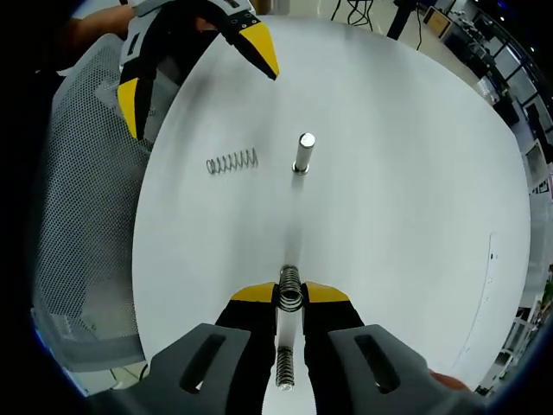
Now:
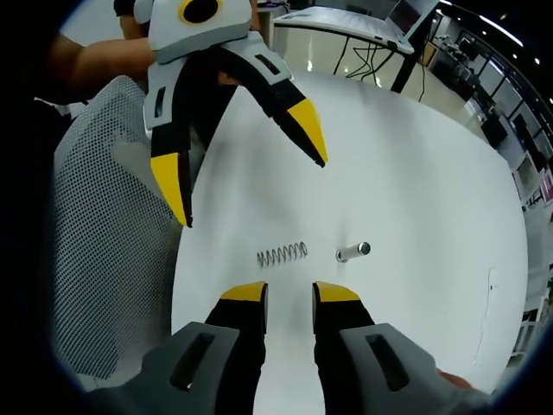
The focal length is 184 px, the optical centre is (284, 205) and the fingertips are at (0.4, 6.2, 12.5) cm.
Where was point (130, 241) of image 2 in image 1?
[108, 172]
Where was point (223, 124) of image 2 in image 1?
[203, 65]
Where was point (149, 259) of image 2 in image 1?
[121, 187]
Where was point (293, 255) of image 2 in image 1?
[243, 162]
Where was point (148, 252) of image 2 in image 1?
[120, 180]
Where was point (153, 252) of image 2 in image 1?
[124, 180]
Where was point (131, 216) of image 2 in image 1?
[111, 149]
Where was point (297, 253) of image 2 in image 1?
[248, 161]
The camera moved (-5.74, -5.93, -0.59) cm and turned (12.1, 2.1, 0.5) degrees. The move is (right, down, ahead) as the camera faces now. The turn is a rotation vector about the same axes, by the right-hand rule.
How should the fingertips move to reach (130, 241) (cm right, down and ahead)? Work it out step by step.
Same point in image 1: (108, 172)
Lens distortion: too large to triangulate
Depth by eye ≈ 14.8 cm
Right of the camera ≈ -17.1 cm
Down from the camera ≈ 4.1 cm
Offset = (right, down, depth) - fingertips = (-17.1, 4.1, 14.8) - (0.4, 6.2, 12.5) = (-17.5, -2.1, 2.3) cm
Is that point where the fingertips would close? no
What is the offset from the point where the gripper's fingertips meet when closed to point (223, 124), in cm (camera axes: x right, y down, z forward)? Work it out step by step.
Same point in image 1: (203, 65)
Lens distortion: too large to triangulate
Depth by eye ≈ 25.8 cm
Right of the camera ≈ -9.6 cm
Down from the camera ≈ -12.7 cm
Offset = (right, down, depth) - fingertips = (-9.6, -12.7, 25.8) - (0.4, 6.2, 12.5) = (-10.0, -18.9, 13.3) cm
Is that point where the fingertips would close? no
